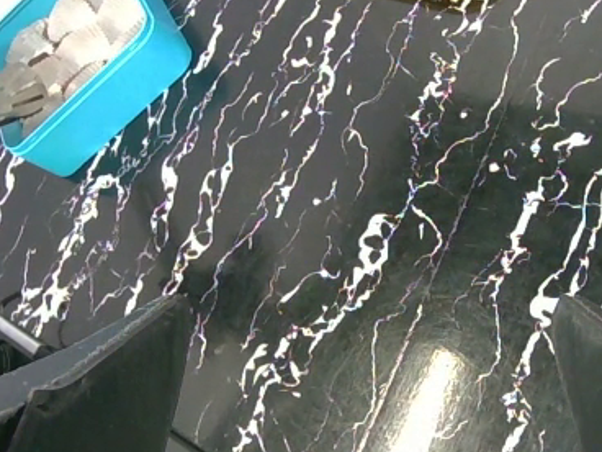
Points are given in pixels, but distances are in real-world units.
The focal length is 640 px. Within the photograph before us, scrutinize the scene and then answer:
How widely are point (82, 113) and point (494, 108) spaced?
0.369 meters

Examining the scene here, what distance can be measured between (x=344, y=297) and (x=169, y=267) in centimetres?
16.8

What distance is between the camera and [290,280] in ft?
1.561

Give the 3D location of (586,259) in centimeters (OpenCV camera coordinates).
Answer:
(17.2, 2.0, 36.9)

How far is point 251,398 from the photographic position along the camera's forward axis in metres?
0.461

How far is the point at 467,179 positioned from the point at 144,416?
13.42 inches

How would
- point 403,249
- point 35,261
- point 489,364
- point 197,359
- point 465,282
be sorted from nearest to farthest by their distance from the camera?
point 489,364
point 465,282
point 403,249
point 197,359
point 35,261

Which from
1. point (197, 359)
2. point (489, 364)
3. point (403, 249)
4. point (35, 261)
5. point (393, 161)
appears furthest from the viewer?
point (35, 261)

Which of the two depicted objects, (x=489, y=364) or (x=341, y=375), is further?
(x=341, y=375)

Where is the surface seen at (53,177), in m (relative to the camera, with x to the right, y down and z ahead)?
(-0.242, -0.047, 0.663)

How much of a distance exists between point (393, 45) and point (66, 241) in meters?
0.350

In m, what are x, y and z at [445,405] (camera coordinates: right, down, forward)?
(0.089, 0.110, 0.386)

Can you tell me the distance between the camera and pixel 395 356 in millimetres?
414

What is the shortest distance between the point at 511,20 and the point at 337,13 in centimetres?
15.4

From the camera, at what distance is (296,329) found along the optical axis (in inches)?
18.08

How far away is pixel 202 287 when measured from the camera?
0.519 m

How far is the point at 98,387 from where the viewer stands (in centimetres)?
10.7

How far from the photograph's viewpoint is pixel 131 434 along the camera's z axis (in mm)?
120

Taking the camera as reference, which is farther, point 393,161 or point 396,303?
point 393,161

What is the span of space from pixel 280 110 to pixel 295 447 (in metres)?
0.266

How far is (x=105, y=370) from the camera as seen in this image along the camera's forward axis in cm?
10.9

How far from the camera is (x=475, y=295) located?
1.307 feet

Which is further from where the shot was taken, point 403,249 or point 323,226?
point 323,226
